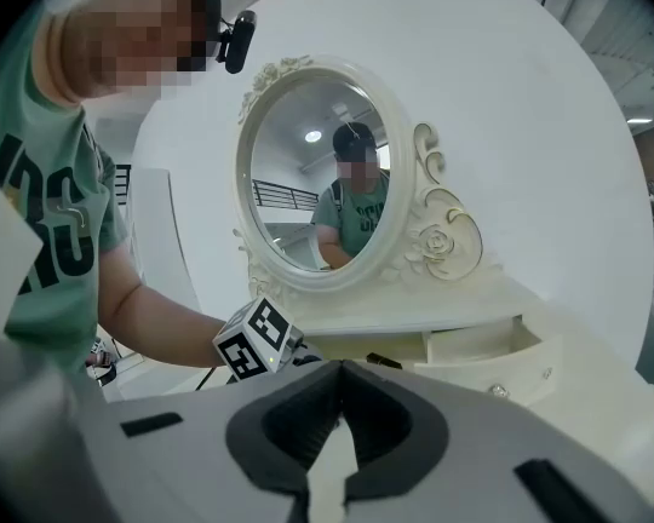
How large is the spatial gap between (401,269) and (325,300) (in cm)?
20.9

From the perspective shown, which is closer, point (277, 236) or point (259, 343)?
point (259, 343)

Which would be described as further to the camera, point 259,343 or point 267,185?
point 267,185

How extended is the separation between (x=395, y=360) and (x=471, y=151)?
42.4 centimetres

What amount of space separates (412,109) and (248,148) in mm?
503

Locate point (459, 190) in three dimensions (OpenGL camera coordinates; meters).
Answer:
(0.241, 0.136, -0.278)

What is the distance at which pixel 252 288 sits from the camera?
22.97 inches

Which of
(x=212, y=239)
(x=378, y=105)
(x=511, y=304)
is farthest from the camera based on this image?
(x=212, y=239)

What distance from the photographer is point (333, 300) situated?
0.450 metres

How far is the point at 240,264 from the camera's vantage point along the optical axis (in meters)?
0.613

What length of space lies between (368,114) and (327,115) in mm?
122

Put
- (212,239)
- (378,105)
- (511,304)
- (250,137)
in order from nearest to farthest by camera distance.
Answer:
1. (511,304)
2. (378,105)
3. (250,137)
4. (212,239)

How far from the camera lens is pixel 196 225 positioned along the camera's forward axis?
0.776 m

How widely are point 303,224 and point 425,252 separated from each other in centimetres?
33.2

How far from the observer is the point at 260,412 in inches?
1.85

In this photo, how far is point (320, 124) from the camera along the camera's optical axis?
43.7 centimetres

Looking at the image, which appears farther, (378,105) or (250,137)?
(250,137)

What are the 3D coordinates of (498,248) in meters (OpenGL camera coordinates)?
(0.317, 0.029, -0.258)

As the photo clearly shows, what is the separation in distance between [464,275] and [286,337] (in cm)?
33.1

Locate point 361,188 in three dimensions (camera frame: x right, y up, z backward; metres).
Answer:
(0.079, 0.174, -0.413)

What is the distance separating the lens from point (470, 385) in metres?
0.136

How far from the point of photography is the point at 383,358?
28.9 centimetres

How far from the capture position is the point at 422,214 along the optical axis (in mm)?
318
